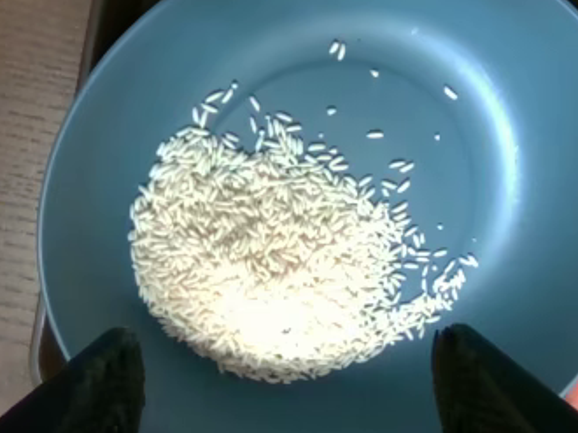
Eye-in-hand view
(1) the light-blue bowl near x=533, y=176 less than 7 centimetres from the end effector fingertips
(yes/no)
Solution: No.
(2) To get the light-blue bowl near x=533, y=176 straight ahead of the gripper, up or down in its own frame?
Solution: Down.
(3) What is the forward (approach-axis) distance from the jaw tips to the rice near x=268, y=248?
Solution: About 115 millimetres.
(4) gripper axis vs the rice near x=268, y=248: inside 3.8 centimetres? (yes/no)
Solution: No.
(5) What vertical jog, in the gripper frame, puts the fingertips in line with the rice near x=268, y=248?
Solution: Down by 61 millimetres.
